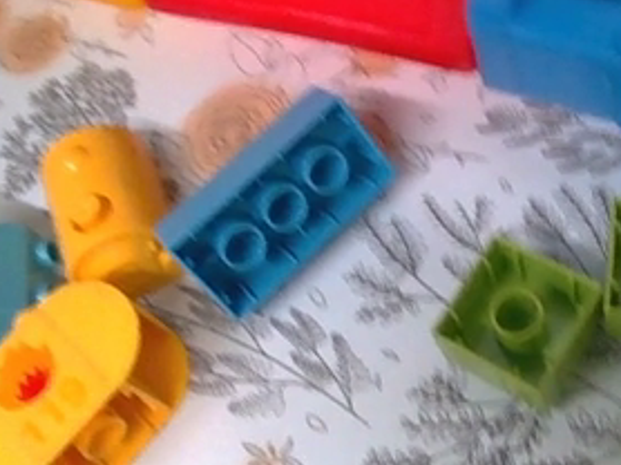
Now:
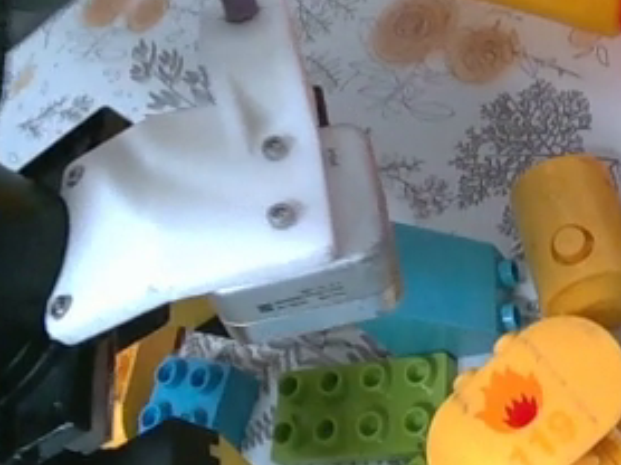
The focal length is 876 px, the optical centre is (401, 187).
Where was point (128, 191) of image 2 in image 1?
out of view
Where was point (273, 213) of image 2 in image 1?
out of view
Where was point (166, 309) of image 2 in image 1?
out of view
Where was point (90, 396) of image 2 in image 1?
out of view
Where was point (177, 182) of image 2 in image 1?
out of view
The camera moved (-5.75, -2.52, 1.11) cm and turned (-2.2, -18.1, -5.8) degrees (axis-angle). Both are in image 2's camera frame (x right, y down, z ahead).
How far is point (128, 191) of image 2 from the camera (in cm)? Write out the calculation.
Match in image 1: out of view, so can't triangulate
Estimated depth: about 19.3 cm
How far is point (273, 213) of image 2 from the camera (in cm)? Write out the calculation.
Match in image 1: out of view, so can't triangulate
Estimated depth: about 18.3 cm
